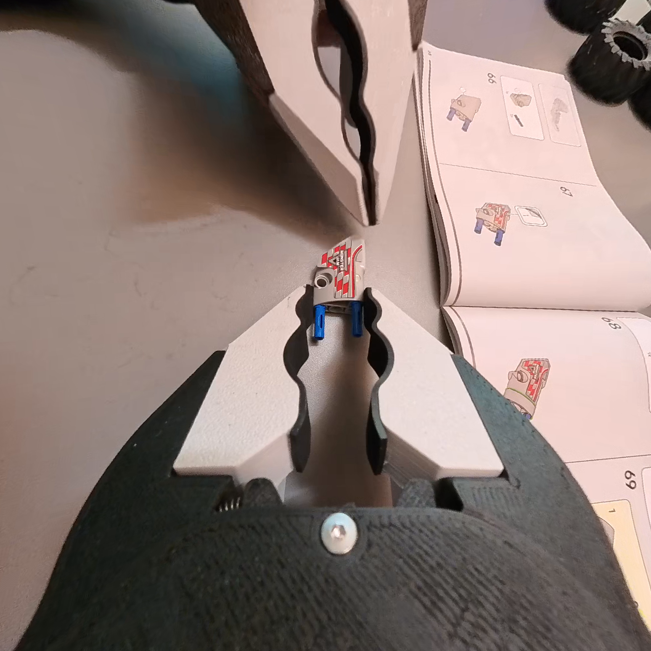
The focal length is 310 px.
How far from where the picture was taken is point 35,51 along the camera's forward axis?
0.556ft

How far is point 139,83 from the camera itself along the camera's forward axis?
17.4cm

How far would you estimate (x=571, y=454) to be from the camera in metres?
0.145

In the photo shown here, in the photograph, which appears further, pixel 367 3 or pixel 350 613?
pixel 367 3

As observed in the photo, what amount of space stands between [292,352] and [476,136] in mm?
199

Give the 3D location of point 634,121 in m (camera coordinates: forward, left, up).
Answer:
(0.226, -0.242, 0.160)

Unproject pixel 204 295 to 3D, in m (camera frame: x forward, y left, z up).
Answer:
(0.148, 0.057, 0.014)

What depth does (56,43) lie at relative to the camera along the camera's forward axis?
0.173 m

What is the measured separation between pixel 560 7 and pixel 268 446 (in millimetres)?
400

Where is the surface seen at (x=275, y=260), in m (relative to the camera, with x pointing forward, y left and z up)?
(0.158, 0.025, 0.034)

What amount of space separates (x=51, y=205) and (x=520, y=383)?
0.238 metres

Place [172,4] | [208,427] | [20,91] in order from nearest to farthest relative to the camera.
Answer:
[208,427], [20,91], [172,4]

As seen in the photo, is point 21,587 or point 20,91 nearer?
point 21,587

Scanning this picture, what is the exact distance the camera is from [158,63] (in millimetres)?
179

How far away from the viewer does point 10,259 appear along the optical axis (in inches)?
5.54

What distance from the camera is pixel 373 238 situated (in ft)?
0.552

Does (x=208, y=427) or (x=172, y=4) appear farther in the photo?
(x=172, y=4)

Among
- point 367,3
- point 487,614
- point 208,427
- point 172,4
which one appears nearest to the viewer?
point 487,614

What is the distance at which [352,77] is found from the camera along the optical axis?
5.30 inches

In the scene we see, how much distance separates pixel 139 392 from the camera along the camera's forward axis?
13.4 cm

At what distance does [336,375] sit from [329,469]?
0.134 feet

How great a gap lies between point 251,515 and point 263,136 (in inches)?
7.40

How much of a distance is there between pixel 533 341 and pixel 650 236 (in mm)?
142
